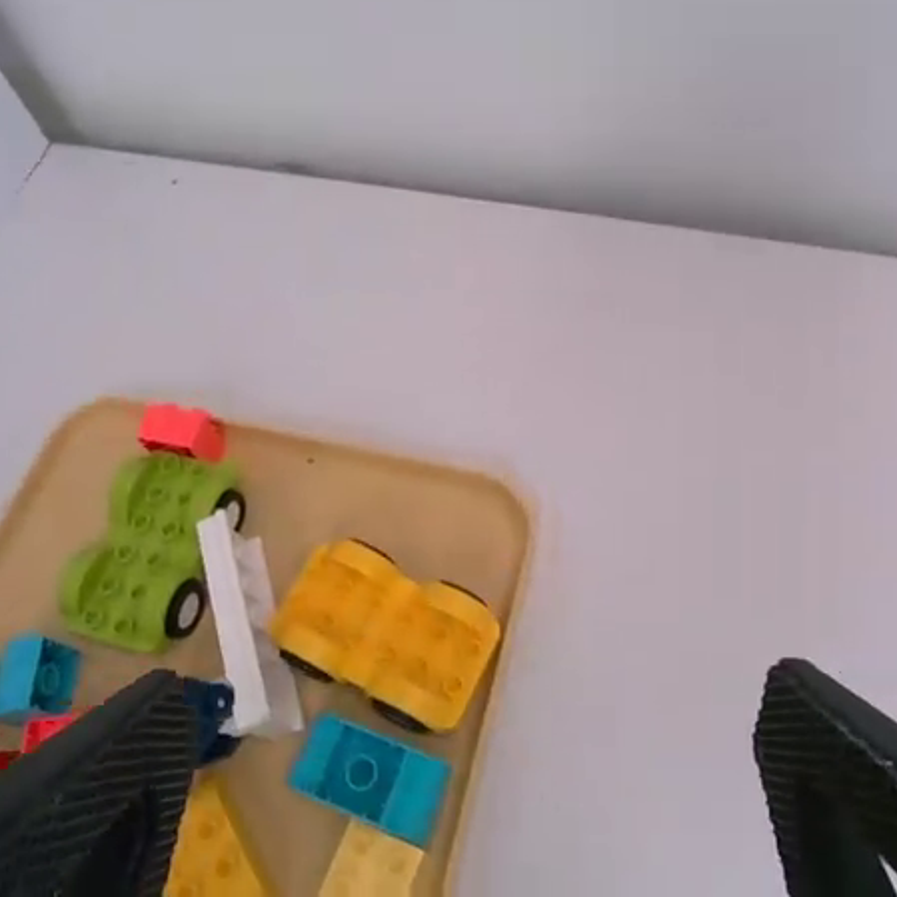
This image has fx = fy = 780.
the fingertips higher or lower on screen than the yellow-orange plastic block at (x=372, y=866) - Higher
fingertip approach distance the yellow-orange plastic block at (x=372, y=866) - 12 cm
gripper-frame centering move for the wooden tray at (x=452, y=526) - 1 cm to the left, then 14 cm down
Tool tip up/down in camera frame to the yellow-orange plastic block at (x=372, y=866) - Down
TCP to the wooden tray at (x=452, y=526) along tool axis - 26 cm
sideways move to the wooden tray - 1 cm to the left
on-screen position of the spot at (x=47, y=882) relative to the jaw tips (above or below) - Below
